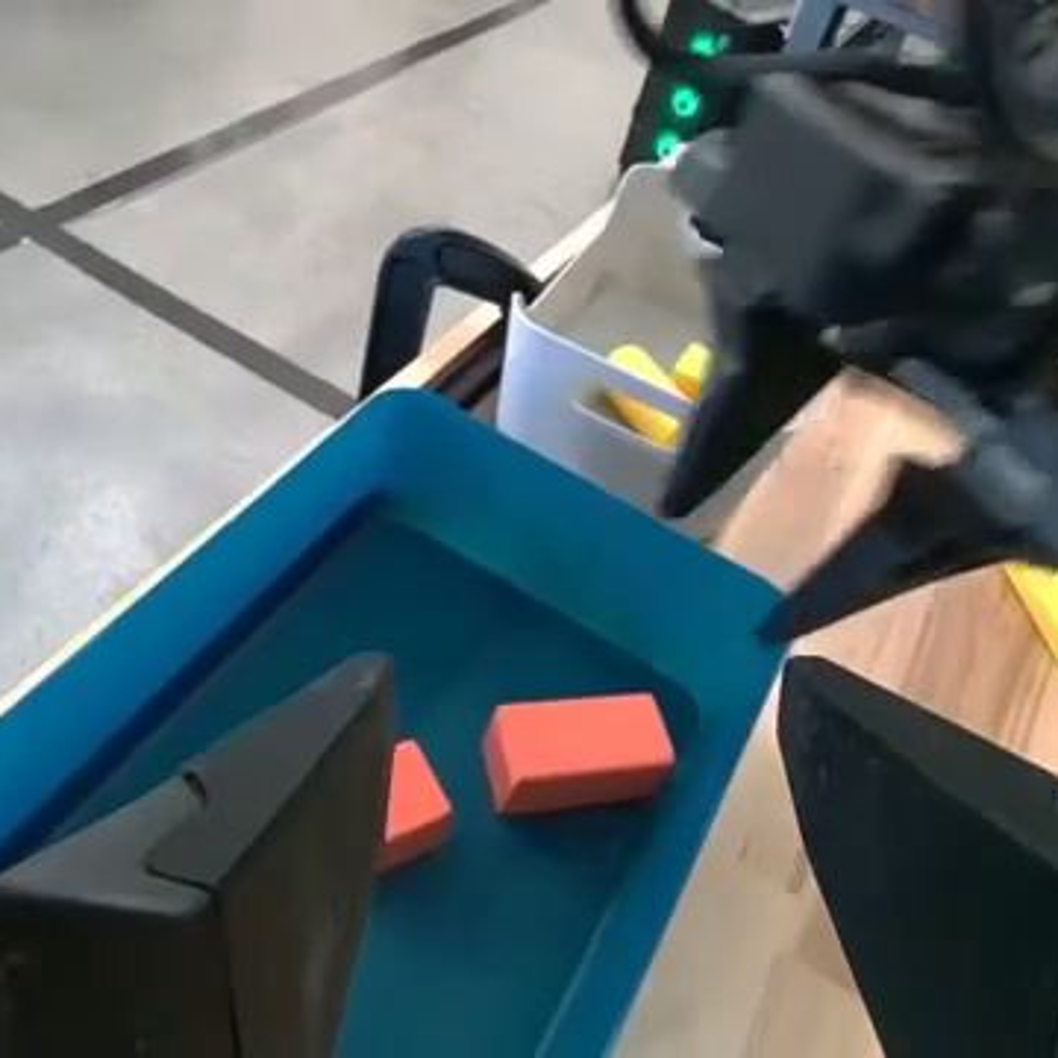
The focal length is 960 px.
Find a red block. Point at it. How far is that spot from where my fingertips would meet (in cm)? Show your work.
Where the fingertips would meet: at (605, 704), depth ~ 11.0 cm
Red block: at (580, 750), depth ~ 33.2 cm
Ahead = object depth - fingertip depth = 33.2 - 11.0 = 22.2 cm
Right of the fingertips ~ 1.2 cm
Down from the fingertips ~ 5.5 cm
Distance = sqrt(ahead**2 + right**2 + down**2) = sqrt(22.2**2 + 1.2**2 + 5.5**2) = 22.9 cm
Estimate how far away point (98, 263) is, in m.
1.81
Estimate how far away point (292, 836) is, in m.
0.07
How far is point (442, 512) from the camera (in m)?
0.41
